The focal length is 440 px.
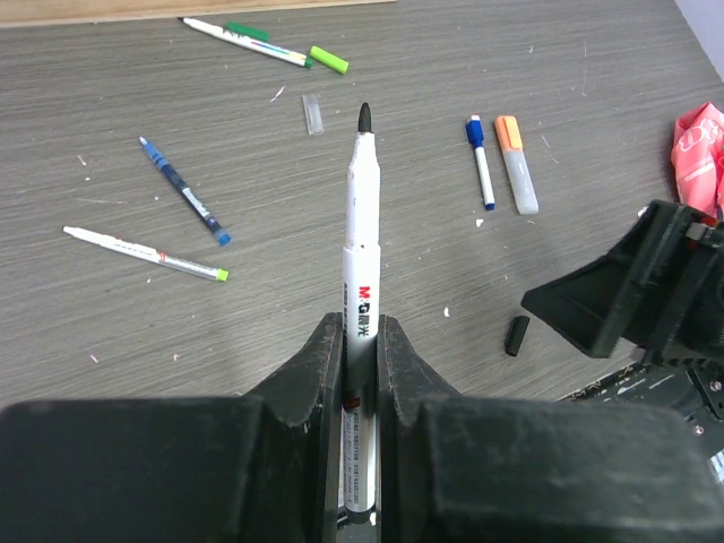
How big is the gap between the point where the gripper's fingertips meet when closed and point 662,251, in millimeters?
203

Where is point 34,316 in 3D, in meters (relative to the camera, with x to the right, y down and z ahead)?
(-0.242, 0.031, 0.323)

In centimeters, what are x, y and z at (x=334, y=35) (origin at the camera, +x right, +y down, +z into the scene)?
(-3.1, -25.9, 48.0)

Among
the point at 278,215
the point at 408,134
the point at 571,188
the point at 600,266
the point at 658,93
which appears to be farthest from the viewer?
the point at 658,93

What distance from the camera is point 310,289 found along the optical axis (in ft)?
1.274

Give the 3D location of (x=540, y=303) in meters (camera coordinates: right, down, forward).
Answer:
(0.129, 0.022, 0.322)

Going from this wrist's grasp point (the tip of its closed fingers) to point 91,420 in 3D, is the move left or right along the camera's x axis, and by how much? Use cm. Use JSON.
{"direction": "left", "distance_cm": 1.9}

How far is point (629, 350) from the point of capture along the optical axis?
0.466 m

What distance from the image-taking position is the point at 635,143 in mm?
566

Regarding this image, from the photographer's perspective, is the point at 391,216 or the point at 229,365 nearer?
the point at 229,365

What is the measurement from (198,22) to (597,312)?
43.7cm

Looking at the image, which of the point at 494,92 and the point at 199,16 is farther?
the point at 494,92

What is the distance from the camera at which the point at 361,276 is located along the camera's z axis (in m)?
0.116

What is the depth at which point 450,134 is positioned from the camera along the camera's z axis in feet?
1.587

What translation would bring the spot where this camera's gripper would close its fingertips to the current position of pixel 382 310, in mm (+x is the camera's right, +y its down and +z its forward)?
(21, 16, 251)

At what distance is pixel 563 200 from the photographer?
50.1 cm

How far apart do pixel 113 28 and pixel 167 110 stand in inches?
3.83

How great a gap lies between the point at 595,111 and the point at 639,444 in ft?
2.089

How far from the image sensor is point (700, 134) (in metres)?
0.541

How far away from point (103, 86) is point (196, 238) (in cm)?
16.4

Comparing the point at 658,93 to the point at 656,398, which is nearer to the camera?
the point at 656,398

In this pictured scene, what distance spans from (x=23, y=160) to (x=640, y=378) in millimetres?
608

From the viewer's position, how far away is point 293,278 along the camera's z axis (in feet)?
1.268

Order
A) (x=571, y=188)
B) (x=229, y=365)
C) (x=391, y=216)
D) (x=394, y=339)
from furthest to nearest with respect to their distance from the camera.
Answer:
1. (x=571, y=188)
2. (x=391, y=216)
3. (x=229, y=365)
4. (x=394, y=339)

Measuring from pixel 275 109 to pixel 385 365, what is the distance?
1.279 ft

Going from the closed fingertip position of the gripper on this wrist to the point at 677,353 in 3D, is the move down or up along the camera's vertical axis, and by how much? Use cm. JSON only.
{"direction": "down", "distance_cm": 3.1}

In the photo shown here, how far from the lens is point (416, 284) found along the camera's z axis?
1.372 feet
